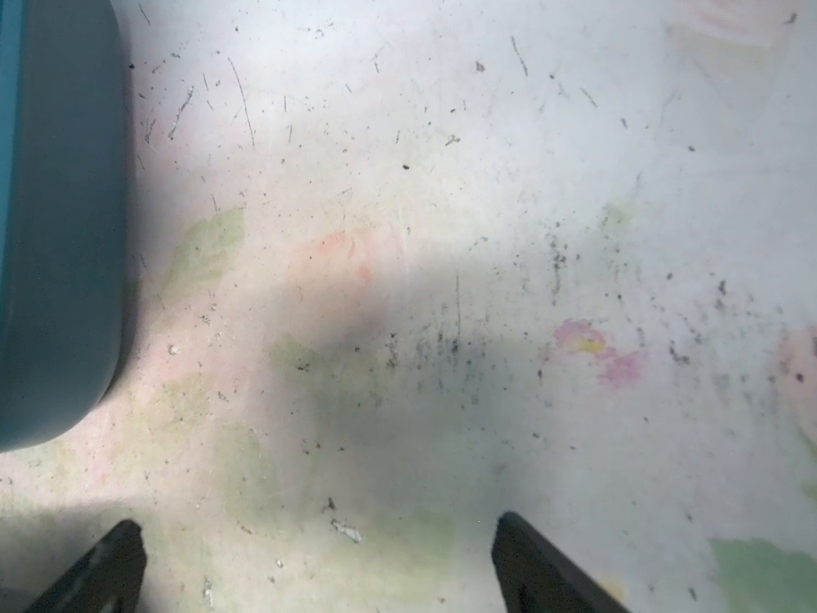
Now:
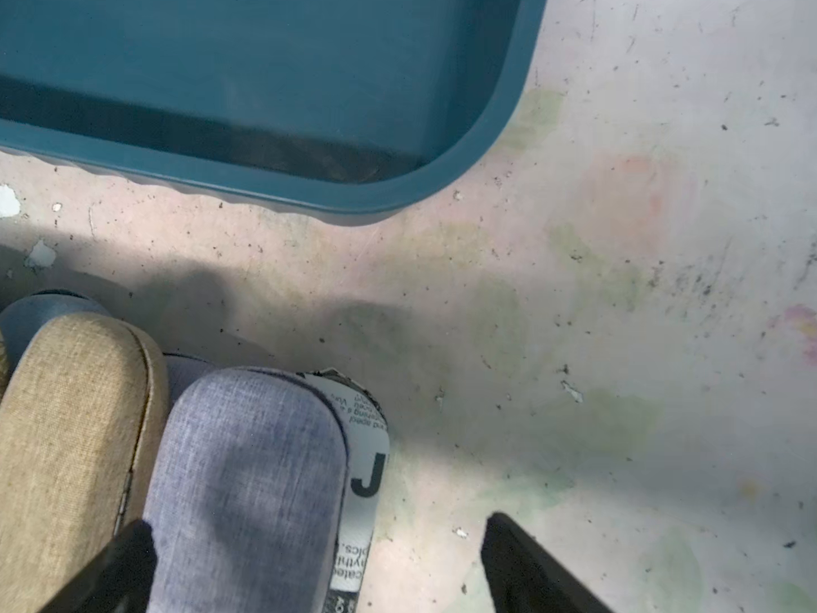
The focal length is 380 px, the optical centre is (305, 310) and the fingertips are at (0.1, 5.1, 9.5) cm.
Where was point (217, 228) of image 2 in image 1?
out of view
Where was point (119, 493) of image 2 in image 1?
out of view
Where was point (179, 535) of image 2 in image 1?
out of view
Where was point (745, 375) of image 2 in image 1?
[540, 433]
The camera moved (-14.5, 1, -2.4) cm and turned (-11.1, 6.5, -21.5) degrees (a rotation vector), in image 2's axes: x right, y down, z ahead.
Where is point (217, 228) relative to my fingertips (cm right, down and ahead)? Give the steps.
Same point in image 1: out of view, so can't triangulate
Depth ≈ 19.1 cm
Right of the camera ≈ -4.4 cm
Down from the camera ≈ -3.9 cm
From the fingertips = (right, down, depth) - fingertips = (-4.4, -3.9, 19.1) - (0.1, 5.1, 9.5) = (-4.5, -9.0, 9.6) cm
Is that point where the fingertips would close? no
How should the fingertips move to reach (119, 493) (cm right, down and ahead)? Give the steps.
Same point in image 1: out of view, so can't triangulate
Depth ≈ 12.1 cm
Right of the camera ≈ -5.9 cm
Down from the camera ≈ 5.4 cm
From the fingertips = (right, down, depth) - fingertips = (-5.9, 5.4, 12.1) - (0.1, 5.1, 9.5) = (-6.0, 0.3, 2.6) cm
Is that point where the fingertips would close? no
